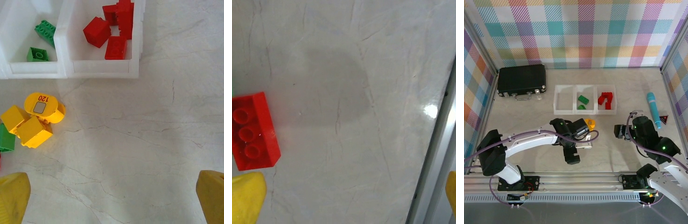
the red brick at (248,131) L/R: left
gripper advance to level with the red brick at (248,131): 0.061 m
